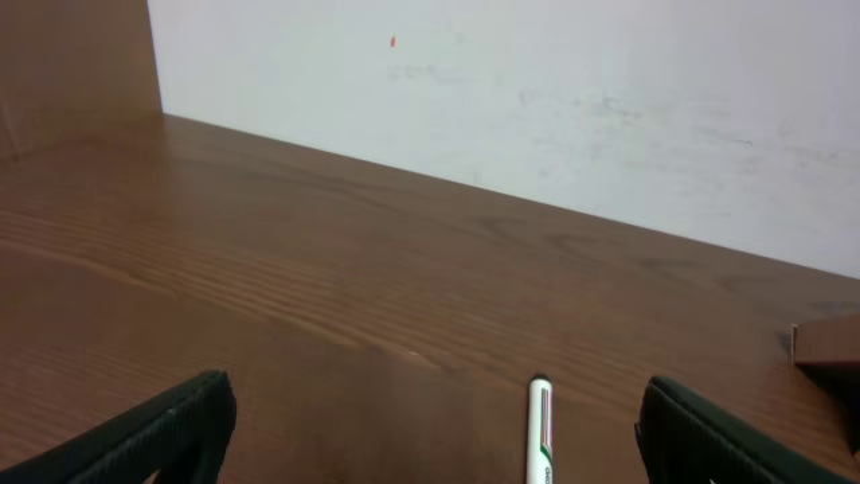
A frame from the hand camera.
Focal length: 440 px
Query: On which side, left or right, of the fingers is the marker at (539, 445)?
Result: Relative to the gripper, the marker at (539, 445) is on the right.
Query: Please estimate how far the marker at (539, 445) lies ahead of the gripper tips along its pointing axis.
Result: Only counting the approach direction, the marker at (539, 445) is forward of the fingertip plane by 11.4 centimeters.
